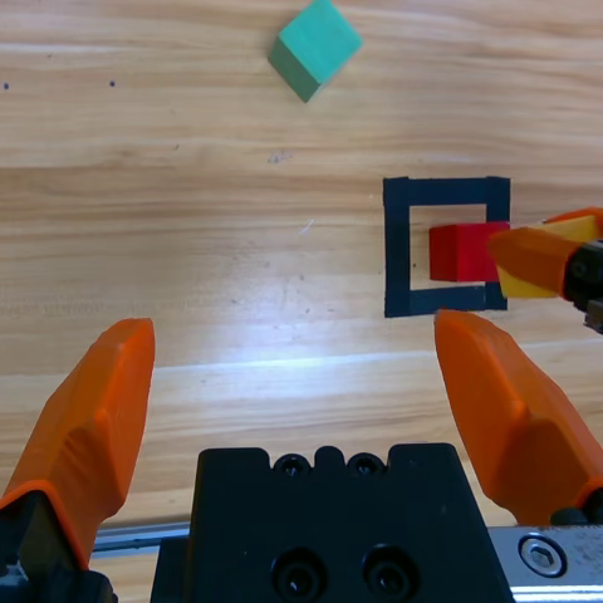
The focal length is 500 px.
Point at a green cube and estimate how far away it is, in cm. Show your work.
Pixel: (315, 48)
Edges: (288, 22), (337, 71)
Size in pixels = √((337 - 288)² + (71 - 22)²) = 69 px
True size ≈ 4.2 cm
Distance = focal length × true size / size in pixels = 500 × 4.2 / 69 = 30.4 cm
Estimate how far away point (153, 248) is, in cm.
34.3
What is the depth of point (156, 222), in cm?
34.2
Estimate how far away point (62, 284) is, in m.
0.337
